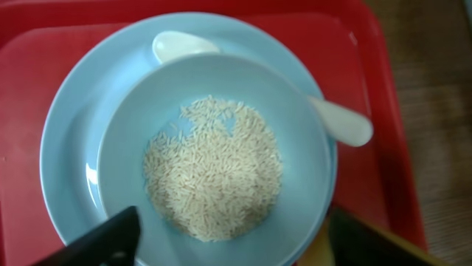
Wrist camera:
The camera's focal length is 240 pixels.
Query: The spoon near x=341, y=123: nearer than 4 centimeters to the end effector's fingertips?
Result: Nope
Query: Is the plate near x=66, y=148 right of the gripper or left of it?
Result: Left
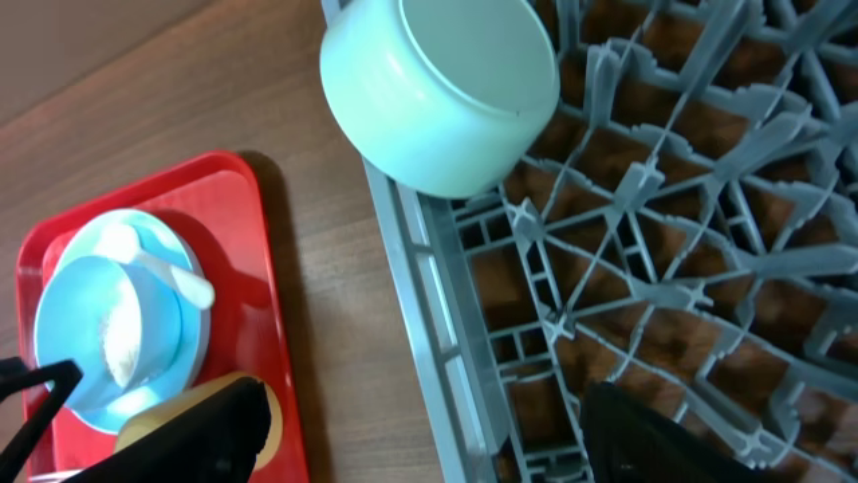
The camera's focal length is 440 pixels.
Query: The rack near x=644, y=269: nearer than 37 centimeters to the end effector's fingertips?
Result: Yep
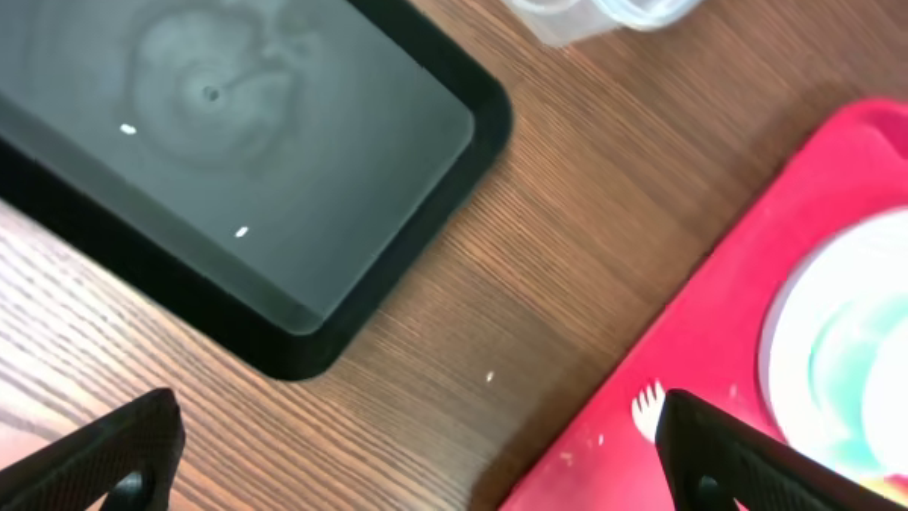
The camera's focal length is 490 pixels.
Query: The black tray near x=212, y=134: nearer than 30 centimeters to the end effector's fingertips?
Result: Yep
